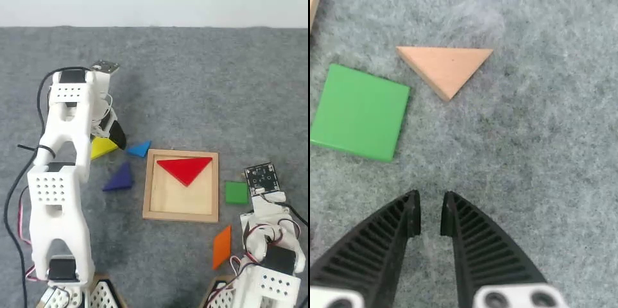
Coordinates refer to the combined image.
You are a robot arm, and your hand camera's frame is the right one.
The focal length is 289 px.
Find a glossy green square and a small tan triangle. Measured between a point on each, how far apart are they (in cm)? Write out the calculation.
Glossy green square: at (360, 112), depth ≈ 12.0 cm
Small tan triangle: at (446, 67), depth ≈ 13.3 cm
Offset in the image plane ≈ 4.2 cm
Depth offset = 13.3 − 12.0 = 1.3 cm
Total distance = √(offset in the image plane² + depth offset²) = √(4.2² + 1.3²) = 4.4 cm
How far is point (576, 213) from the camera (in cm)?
15.4
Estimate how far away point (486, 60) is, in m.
0.146
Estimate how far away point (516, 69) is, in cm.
15.0
